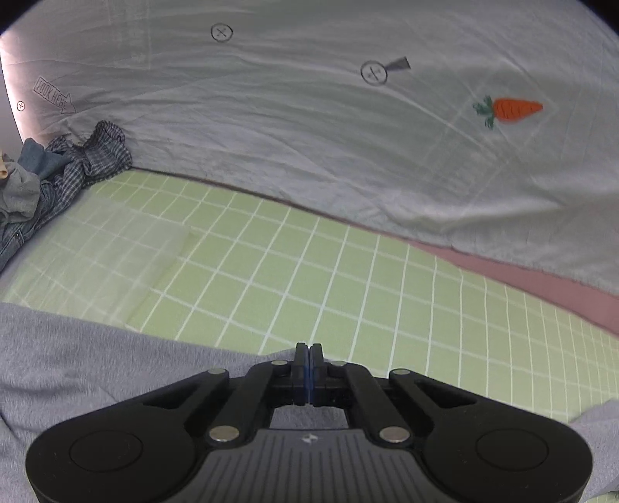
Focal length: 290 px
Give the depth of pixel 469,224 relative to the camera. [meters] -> It's roughly 0.304 meters from the lens.
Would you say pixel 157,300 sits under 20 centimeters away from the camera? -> No.
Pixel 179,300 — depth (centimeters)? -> Somewhere near 25.6 centimeters.
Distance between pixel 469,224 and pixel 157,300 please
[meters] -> Somewhere around 0.352 meters.
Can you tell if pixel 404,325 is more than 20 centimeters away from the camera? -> Yes.
